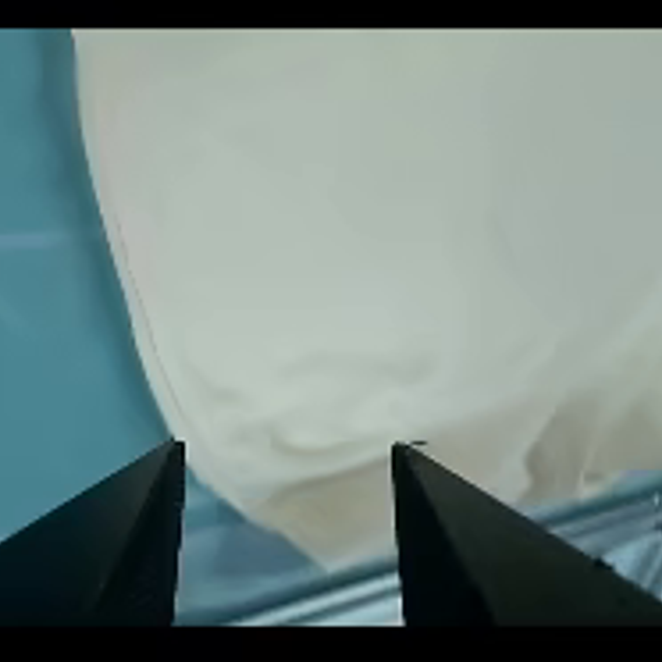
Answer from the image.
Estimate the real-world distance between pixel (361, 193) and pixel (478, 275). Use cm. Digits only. 6.8
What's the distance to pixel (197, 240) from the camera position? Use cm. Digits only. 25.4
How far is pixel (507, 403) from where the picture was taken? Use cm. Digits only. 36.6
